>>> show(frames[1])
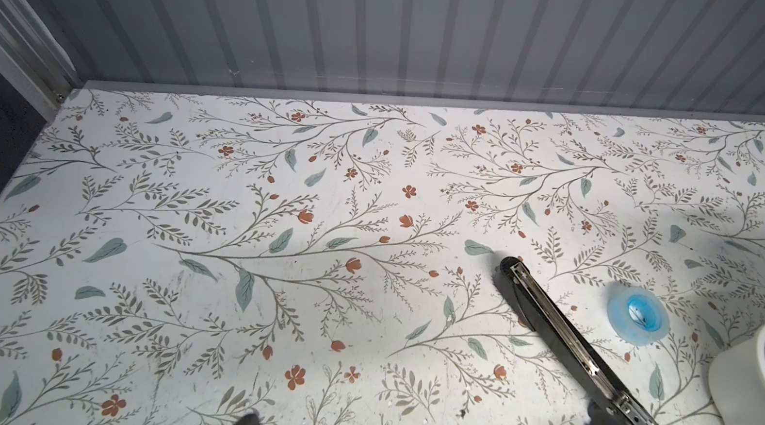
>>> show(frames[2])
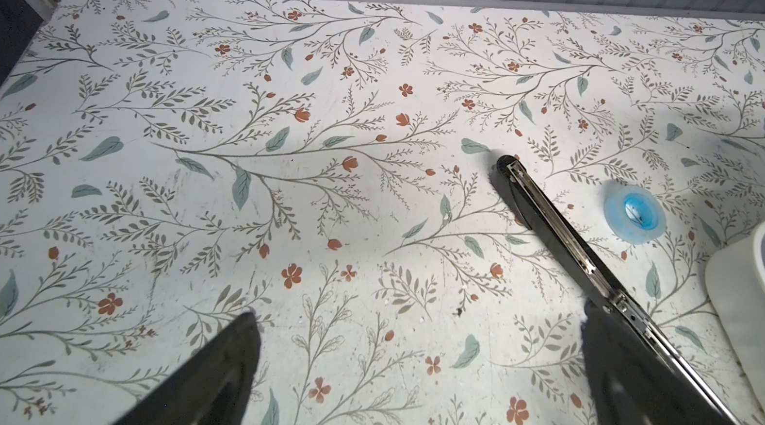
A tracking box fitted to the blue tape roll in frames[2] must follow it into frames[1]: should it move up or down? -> down
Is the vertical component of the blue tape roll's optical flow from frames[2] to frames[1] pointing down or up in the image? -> down
